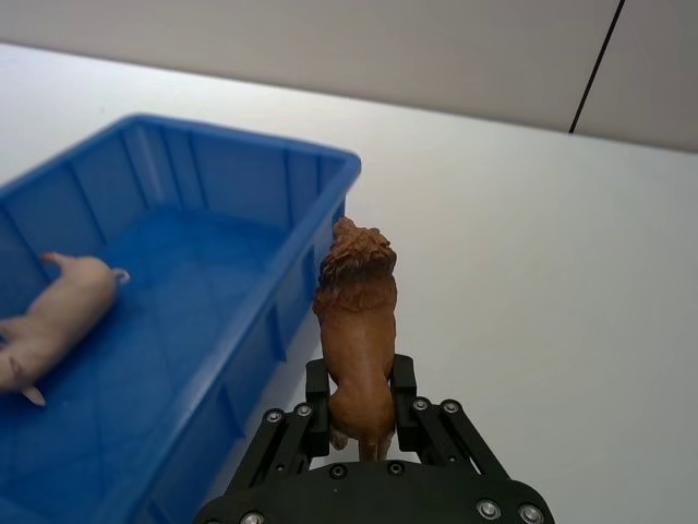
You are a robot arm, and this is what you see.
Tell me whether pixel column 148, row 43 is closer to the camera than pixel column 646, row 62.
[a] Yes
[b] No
b
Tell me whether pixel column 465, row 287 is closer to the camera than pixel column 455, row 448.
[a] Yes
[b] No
b
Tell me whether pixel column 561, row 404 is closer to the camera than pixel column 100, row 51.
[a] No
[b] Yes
b
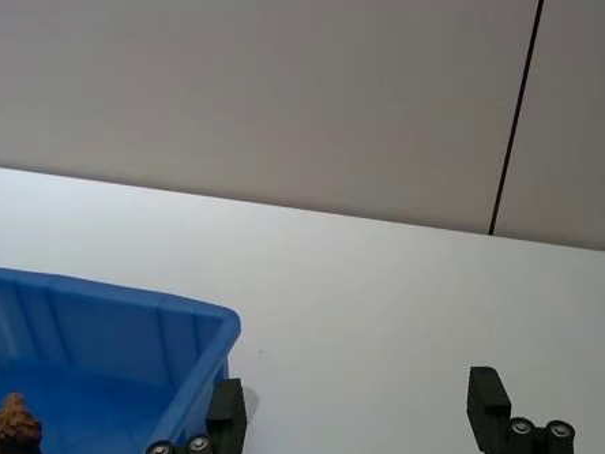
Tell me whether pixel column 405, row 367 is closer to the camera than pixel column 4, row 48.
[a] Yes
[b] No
a
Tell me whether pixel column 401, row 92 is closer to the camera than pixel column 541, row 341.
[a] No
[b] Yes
a
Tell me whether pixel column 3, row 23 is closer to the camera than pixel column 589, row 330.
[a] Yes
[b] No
b
